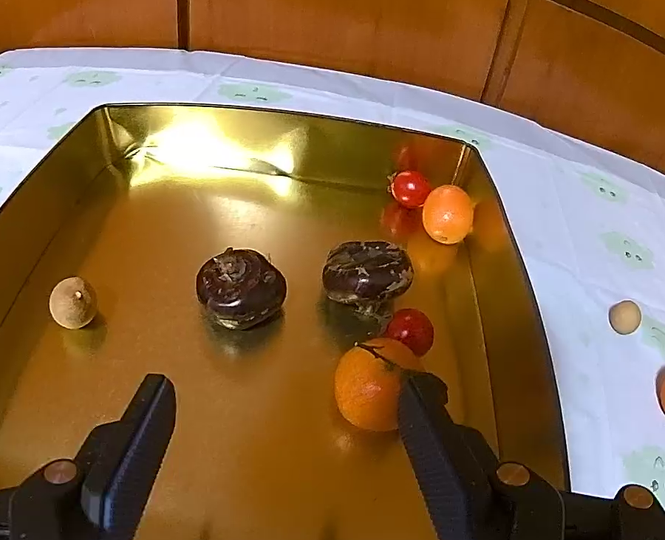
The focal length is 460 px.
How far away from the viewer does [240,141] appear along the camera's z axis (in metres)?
0.310

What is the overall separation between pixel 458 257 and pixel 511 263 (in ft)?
0.216

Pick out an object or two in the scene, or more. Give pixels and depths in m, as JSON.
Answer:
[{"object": "orange", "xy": [369, 386], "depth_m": 0.186}, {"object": "gold tray", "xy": [7, 280], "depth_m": 0.208}]

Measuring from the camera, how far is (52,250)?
0.811 ft

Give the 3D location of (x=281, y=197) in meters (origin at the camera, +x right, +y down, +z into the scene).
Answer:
(-0.035, -0.050, 0.310)

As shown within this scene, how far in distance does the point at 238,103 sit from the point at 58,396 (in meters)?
0.309

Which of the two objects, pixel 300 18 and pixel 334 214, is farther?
pixel 300 18

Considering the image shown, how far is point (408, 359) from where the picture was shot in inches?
7.64

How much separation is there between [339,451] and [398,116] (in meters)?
0.331

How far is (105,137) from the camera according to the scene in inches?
11.63

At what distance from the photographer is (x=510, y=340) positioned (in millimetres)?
217

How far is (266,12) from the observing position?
1.521ft

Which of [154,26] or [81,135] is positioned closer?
[81,135]

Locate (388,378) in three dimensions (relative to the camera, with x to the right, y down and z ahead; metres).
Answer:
(0.024, 0.045, 0.185)

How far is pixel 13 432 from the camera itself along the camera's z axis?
0.551ft

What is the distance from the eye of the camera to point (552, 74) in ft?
1.503

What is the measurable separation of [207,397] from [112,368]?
0.167 feet

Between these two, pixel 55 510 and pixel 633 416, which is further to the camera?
pixel 633 416
